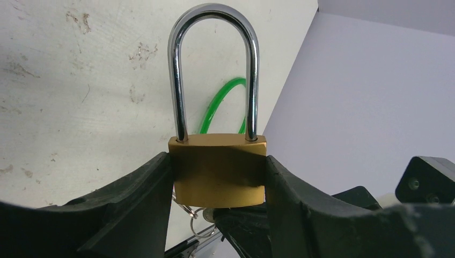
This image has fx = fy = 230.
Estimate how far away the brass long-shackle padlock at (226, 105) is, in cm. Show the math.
Physical size ≈ 4.7 cm
Opposite edges: (173, 105), (257, 105)
Apparent size = 257 - 173 = 84 px
Depth = focal length * physical size / apparent size = 230 * 4.7 / 84 = 12.9 cm
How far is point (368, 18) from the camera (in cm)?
66.7
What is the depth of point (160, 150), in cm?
34.1
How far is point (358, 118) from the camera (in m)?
0.667
